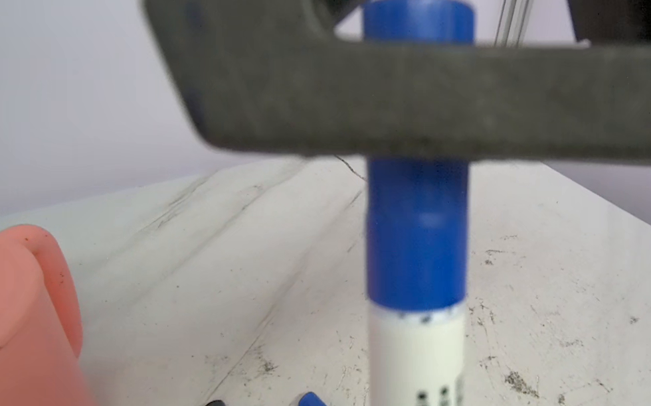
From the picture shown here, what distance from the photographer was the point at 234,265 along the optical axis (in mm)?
409

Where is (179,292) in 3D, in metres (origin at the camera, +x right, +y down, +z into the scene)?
(-0.111, 0.068, 0.382)

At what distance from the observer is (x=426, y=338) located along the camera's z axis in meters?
0.05

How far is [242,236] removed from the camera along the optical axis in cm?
44.5

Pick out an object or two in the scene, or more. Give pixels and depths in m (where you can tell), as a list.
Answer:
- blue marker pen [418, 392]: 0.054 m
- blue cap [418, 239]

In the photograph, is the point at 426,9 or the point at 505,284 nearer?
the point at 426,9

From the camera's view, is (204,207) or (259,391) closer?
(259,391)

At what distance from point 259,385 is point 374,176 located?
288 millimetres

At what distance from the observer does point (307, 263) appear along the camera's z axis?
41.5cm

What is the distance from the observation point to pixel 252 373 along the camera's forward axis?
318mm

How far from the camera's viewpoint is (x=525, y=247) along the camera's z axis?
0.45 metres

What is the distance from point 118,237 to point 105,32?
16.1 cm

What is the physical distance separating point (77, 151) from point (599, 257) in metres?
0.52

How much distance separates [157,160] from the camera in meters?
0.51

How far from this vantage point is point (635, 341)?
0.34 m

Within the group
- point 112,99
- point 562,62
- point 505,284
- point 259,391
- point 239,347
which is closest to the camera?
point 562,62

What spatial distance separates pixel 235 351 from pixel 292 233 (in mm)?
142

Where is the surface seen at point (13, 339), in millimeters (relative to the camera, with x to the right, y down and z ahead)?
(-117, 51, 198)
